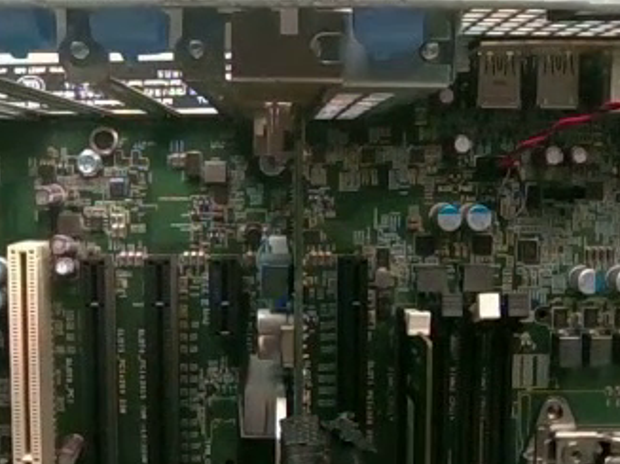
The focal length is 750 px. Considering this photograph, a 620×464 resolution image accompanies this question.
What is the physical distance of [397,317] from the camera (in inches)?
9.64

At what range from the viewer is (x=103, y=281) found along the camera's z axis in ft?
0.775

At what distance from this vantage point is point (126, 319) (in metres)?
0.241

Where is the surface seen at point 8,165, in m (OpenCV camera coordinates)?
(-0.097, -0.021, 0.235)

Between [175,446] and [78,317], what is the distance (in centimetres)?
5.3

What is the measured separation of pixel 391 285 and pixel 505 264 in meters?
0.038

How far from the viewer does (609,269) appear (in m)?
0.247

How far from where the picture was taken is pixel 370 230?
0.243 meters

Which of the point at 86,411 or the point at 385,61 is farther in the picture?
the point at 86,411

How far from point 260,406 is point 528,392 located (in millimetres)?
112

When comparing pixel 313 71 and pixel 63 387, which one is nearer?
pixel 313 71

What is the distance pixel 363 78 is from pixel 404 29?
0.015 m

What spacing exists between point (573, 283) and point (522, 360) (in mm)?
30

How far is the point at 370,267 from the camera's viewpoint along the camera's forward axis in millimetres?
243

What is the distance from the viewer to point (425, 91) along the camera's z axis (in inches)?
5.58

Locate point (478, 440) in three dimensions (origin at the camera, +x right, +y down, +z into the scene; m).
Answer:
(0.055, 0.068, 0.248)

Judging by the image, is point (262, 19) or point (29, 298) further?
point (29, 298)

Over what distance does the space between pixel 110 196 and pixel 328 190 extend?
0.230 ft

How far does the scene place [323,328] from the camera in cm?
24.4

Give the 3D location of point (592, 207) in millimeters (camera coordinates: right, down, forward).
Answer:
(92, -8, 246)

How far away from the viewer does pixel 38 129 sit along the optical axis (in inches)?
9.24
